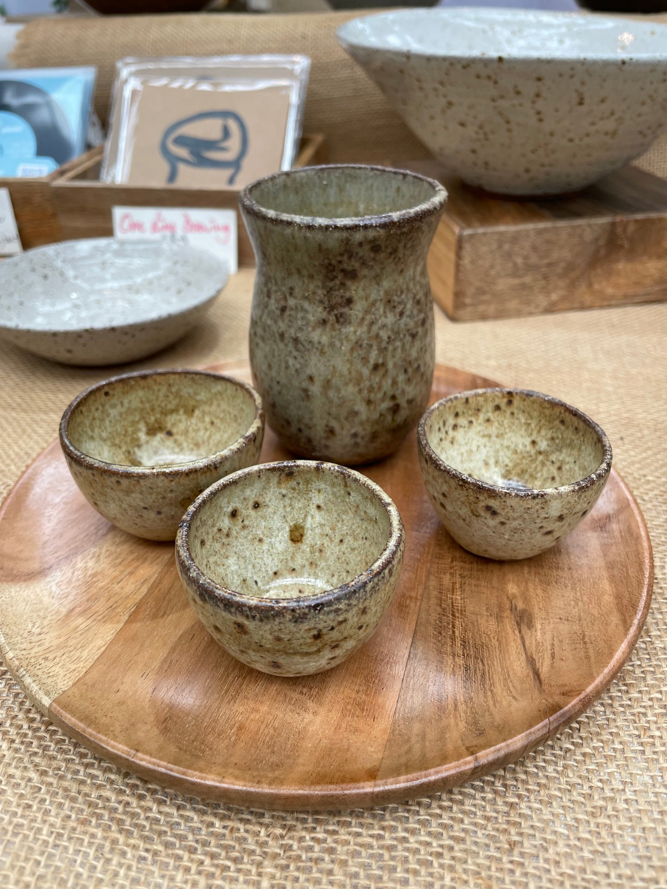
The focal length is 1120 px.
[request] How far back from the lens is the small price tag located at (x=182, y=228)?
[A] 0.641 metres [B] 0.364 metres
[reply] A
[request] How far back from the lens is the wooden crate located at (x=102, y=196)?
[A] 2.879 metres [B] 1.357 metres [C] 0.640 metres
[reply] C
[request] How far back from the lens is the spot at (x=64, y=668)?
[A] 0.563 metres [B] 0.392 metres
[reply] B
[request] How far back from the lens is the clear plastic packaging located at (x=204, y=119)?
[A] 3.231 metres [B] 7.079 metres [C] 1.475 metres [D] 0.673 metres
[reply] D
